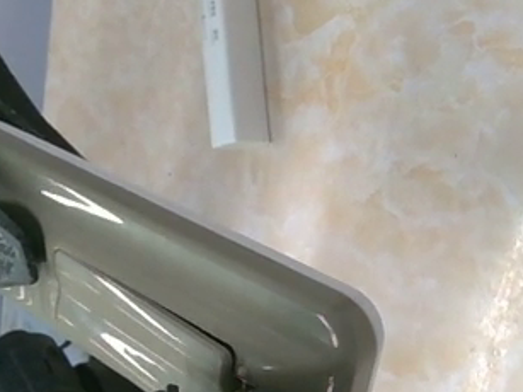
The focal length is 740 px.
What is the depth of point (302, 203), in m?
0.441
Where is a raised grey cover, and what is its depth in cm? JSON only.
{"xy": [126, 326], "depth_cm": 16.6}
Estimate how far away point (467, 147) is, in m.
0.349
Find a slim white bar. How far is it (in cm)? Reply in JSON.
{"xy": [235, 21], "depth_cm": 43.9}
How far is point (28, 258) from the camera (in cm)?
17.3
